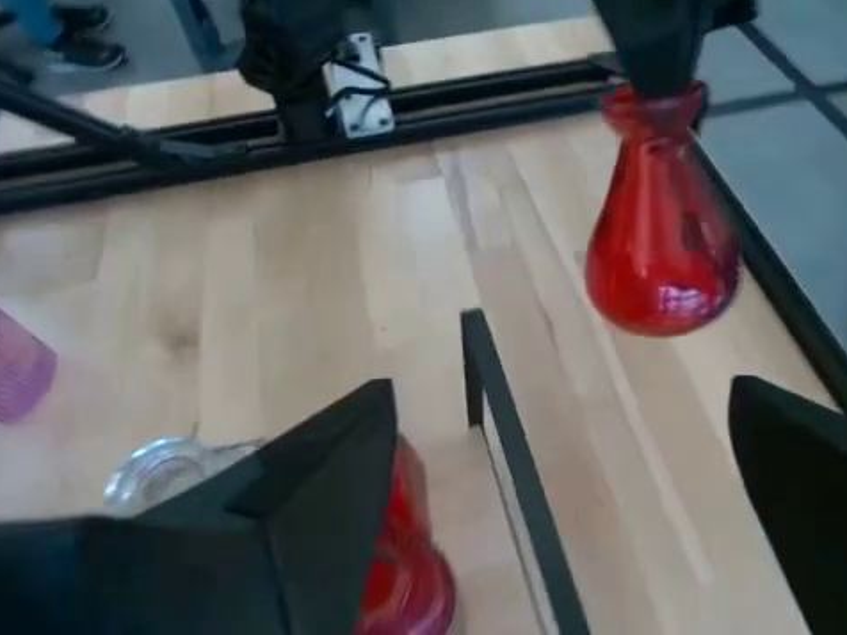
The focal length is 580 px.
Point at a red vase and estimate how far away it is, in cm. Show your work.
Position in the image: (662, 262)
Opposite edges: (662, 98), (662, 335)
Size in the image = 335 - 98 = 237 px
Real size ≈ 9.7 cm
Depth = focal length × real size / size in the image = 580 × 9.7 / 237 = 23.7 cm
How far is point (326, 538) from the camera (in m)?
0.072
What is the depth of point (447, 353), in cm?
47.7
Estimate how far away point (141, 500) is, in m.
0.239
